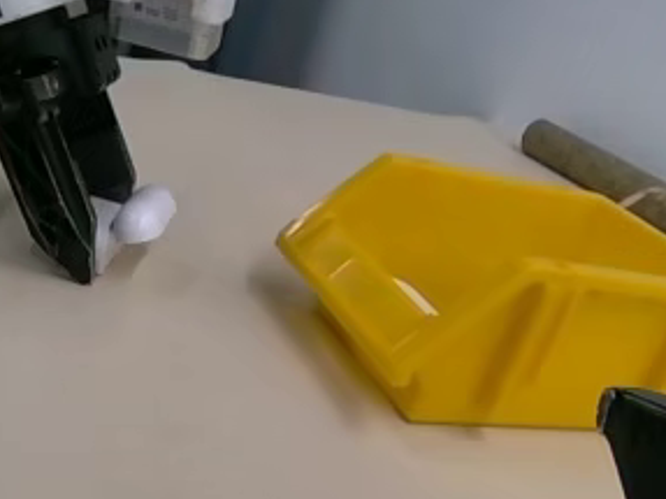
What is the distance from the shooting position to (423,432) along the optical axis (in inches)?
14.71

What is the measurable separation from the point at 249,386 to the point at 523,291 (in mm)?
112

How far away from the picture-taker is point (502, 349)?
0.363 metres

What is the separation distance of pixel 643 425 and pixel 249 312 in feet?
1.104

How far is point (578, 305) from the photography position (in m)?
0.366

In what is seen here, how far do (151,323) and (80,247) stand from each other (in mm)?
45

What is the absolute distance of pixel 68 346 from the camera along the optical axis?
34.5cm

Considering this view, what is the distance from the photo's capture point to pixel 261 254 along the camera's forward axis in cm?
48.8

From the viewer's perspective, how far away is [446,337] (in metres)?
0.347

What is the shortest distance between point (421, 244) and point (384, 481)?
15.5 centimetres

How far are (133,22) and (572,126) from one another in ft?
2.348

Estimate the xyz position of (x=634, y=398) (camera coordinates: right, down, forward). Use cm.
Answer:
(3.2, 1.6, 10.0)

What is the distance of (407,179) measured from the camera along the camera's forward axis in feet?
1.435

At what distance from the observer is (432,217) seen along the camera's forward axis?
1.493ft

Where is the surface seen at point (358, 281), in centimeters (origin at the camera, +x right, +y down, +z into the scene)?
(1.0, 1.4, 38.4)

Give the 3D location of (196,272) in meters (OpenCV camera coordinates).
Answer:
(-0.067, 0.011, 0.443)

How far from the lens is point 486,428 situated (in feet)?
1.282
